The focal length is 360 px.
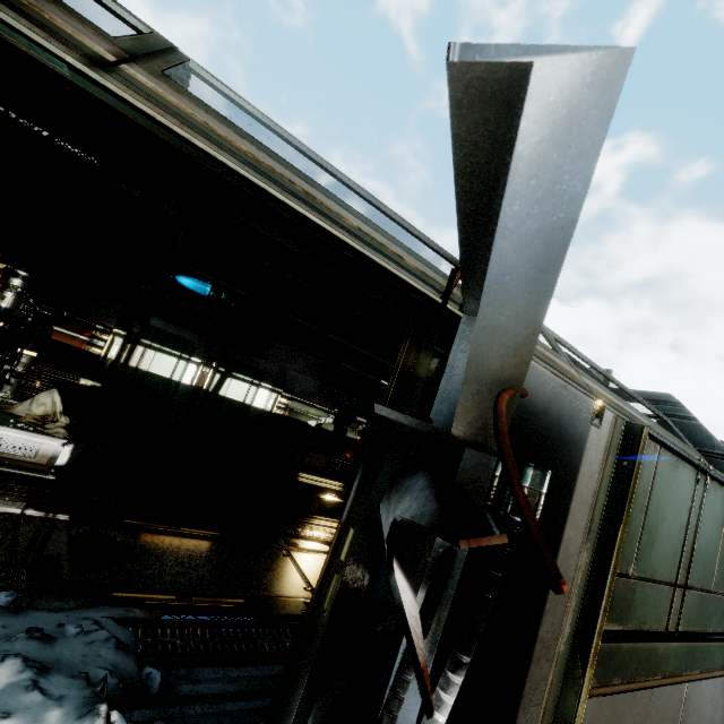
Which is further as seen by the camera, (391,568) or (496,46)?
(391,568)

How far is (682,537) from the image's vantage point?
3.02 m

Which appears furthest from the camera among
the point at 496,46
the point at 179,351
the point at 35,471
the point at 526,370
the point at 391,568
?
the point at 179,351

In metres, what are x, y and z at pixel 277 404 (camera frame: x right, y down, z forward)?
(-2.34, 1.18, 10.06)

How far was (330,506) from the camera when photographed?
8625mm

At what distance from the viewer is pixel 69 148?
16.1ft

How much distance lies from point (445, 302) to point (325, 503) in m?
8.17

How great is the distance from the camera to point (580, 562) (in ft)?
8.25

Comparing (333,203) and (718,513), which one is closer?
(333,203)

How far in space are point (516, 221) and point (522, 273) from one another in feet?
0.33

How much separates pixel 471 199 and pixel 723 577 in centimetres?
489

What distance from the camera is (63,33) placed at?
127 cm

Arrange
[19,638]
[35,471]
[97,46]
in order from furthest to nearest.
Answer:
[35,471]
[19,638]
[97,46]

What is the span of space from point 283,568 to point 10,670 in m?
3.72

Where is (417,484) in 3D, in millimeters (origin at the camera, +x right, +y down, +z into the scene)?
(162, 356, 1050)

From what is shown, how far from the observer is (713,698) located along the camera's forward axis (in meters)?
3.58

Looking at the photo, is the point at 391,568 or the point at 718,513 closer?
the point at 391,568

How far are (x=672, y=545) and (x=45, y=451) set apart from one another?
323 inches

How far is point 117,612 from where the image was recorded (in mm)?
3385

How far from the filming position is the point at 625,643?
2.58 meters

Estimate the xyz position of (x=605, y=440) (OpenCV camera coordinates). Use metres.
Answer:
(1.76, 0.57, 2.61)

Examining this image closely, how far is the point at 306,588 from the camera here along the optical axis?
200 inches

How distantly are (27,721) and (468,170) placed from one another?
301 centimetres
